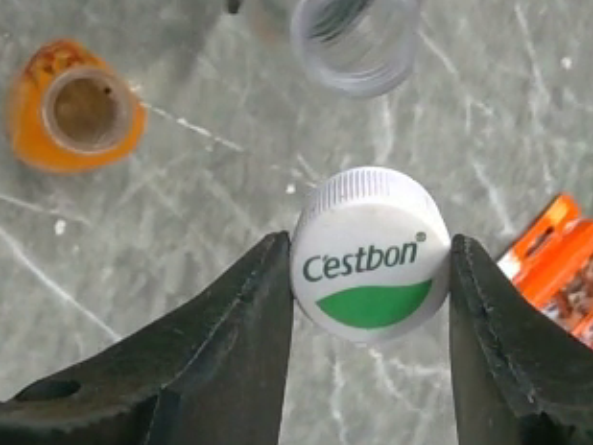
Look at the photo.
So is the surface at (271, 290) further from the camera than 20 cm, would you say? -> No
If I'm looking through this camera, how far away is the surface at (0, 108)? (Unit: cm) -> 43.1
depth from camera for the surface at (290, 177)
(Unit: cm) -> 50.4
